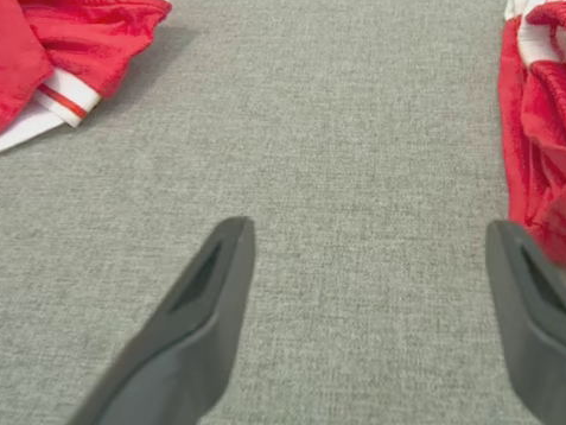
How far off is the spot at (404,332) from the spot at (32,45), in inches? 7.2 in
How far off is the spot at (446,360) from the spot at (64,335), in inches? 4.3 in
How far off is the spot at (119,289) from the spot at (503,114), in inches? 5.7 in
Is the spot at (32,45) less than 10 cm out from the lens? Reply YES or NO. NO
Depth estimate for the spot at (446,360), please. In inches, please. 5.9 in
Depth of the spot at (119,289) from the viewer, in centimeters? 18.1 cm
